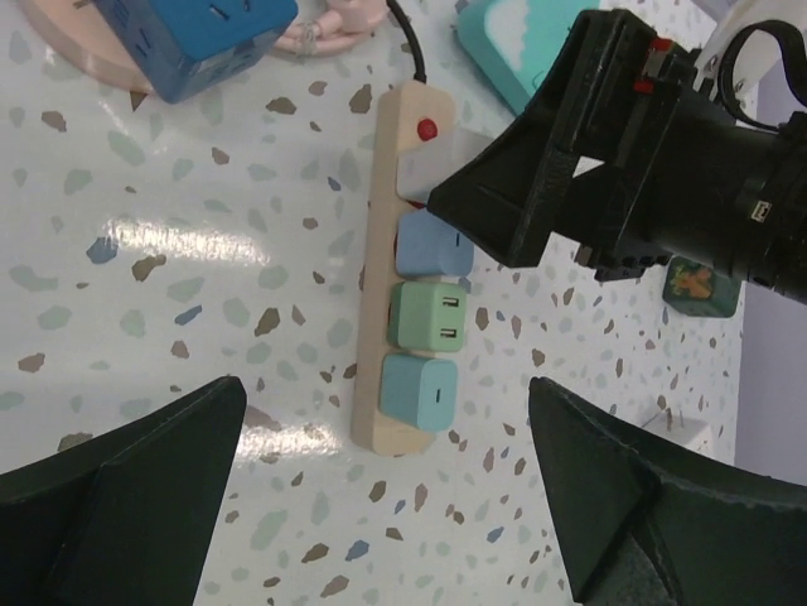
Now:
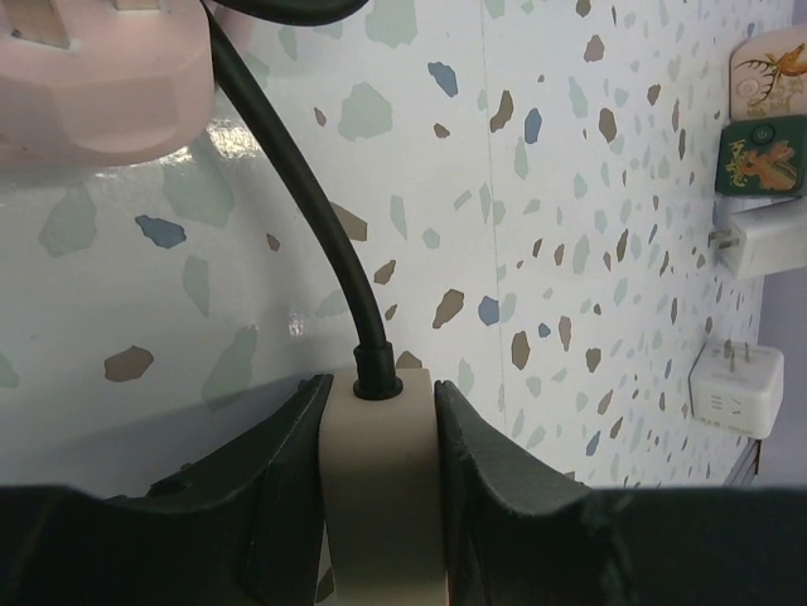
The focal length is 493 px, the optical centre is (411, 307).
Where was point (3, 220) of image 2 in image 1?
[294, 166]
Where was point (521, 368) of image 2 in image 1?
[481, 330]
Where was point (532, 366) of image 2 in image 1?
[489, 334]
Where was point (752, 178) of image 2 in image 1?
[685, 289]
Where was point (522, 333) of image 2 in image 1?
[484, 310]
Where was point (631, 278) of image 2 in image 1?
[575, 321]
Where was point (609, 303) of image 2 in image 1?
[554, 328]
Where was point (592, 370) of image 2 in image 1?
[536, 365]
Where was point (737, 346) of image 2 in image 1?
[677, 415]
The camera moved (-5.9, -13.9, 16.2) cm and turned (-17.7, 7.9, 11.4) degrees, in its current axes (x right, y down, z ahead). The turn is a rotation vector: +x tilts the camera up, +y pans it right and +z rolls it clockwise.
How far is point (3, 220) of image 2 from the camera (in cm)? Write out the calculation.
Same point in image 1: (294, 166)
Lens distortion: small
Without the rotation = (294, 166) rotated by (17.7, -7.9, -11.4) degrees = (147, 8)
Shift in y = 8 - 220 = -212 px
Pixels from centre = 8 - 307 = -299 px
Depth = (focal length × move down - pixels from centre × move ahead) / shift = (493 × (-13.9) - (-299) × 16.2) / (-212) = (-6852.7 - (-4843.8)) / (-212) = -2008.9 / (-212) = 9.5 cm
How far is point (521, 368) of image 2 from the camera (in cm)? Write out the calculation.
Same point in image 1: (481, 330)
Lens distortion: small
Without the rotation = (481, 330) rotated by (17.7, -7.9, -11.4) degrees = (401, 168)
Shift in y = 168 - 368 = -200 px
Pixels from centre = 168 - 307 = -139 px
Depth = (focal length × move down - pixels from centre × move ahead) / shift = (493 × (-13.9) - (-139) × 16.2) / (-200) = (-6852.7 - (-2251.8)) / (-200) = -4600.9 / (-200) = 23.0 cm
